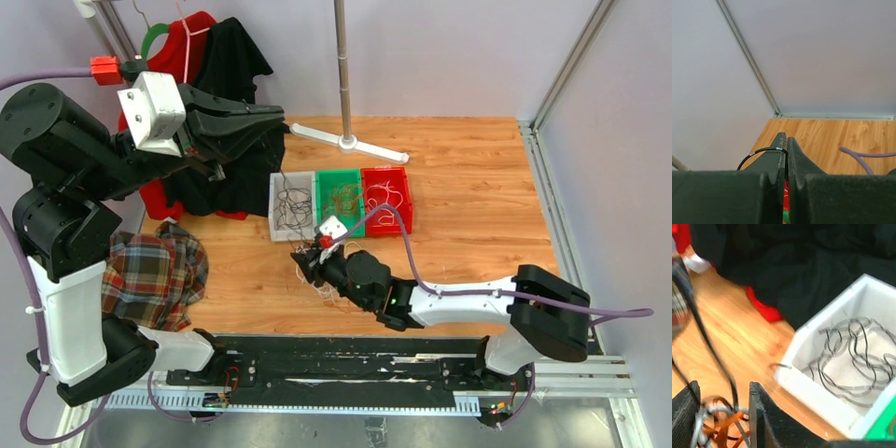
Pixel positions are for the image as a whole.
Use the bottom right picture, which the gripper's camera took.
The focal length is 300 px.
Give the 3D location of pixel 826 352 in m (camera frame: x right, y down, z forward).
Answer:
(0.055, 0.022, 0.422)

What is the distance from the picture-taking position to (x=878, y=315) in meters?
0.434

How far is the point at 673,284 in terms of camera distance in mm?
463

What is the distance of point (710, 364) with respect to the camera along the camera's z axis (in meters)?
0.416

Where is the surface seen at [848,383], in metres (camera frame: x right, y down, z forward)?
(0.081, 0.061, 0.399)

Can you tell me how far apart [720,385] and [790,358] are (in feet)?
0.347

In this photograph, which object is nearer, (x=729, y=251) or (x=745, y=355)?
(x=745, y=355)

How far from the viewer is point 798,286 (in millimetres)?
479

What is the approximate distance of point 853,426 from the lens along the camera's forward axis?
0.323 metres

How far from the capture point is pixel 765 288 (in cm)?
48.5

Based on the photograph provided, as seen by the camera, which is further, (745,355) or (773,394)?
(745,355)

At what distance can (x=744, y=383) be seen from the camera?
0.398 meters

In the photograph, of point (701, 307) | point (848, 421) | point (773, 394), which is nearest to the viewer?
point (848, 421)

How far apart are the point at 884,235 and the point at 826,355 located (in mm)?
233

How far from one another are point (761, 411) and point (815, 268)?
41.9 centimetres

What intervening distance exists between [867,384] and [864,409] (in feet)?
0.117

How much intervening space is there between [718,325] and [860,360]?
21.3 centimetres

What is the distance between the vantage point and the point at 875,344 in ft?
1.446

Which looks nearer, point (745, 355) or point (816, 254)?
point (745, 355)

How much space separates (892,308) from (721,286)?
0.276 meters

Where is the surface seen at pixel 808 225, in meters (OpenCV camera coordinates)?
(0.039, -0.186, 0.532)

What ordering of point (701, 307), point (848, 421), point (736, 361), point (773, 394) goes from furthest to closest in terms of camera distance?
1. point (701, 307)
2. point (736, 361)
3. point (773, 394)
4. point (848, 421)

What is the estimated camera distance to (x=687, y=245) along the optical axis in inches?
17.10
